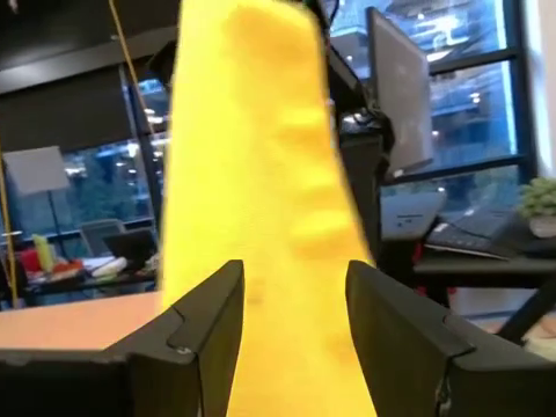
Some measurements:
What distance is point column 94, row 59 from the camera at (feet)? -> Relative to the camera, point column 94, row 59 sits at a depth of 10.7 ft.
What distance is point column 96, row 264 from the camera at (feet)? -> Relative to the camera, point column 96, row 264 sits at a depth of 7.2 ft.
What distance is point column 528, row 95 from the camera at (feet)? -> Relative to the camera, point column 528, row 95 sits at a depth of 10.4 ft.
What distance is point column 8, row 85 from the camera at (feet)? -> Relative to the camera, point column 8, row 85 sits at a depth of 10.8 ft.
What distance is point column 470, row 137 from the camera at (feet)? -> Relative to the camera, point column 470, row 137 sits at a depth of 10.9 ft.
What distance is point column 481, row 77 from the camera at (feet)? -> Relative to the camera, point column 481, row 77 sits at a depth of 10.7 ft.
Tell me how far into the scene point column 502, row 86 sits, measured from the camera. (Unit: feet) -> Measured from the camera, point column 502, row 86 is 10.7 ft away.
